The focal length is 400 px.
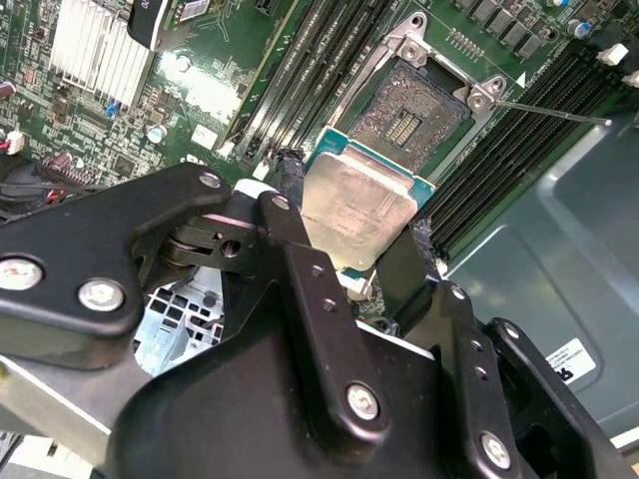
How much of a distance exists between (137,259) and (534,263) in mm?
207

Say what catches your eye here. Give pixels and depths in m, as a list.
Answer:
- thin locking lever (549, 112): 0.216 m
- cpu (361, 203): 0.143 m

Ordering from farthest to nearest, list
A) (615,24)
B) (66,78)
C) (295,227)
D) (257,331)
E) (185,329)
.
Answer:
(185,329), (66,78), (615,24), (295,227), (257,331)

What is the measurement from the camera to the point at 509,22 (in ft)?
0.636

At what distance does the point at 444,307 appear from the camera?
0.362 ft

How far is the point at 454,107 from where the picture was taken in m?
0.219

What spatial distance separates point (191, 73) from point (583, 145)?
227 millimetres

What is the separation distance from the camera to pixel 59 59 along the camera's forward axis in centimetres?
20.6

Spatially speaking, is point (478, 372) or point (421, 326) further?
point (421, 326)

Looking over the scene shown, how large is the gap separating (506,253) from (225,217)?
0.196 metres

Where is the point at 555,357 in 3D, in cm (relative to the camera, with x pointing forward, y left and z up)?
(18.1, -11.0, -5.6)

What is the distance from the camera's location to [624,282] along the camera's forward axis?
17.1 centimetres

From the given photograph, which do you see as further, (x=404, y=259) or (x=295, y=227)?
(x=404, y=259)

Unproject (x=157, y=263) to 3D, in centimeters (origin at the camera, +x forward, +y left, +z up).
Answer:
(9.9, 4.0, -0.7)

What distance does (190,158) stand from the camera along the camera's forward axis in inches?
9.62

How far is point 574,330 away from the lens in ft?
0.590

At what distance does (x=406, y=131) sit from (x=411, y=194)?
9.4 cm

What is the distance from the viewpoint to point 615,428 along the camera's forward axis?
0.142m
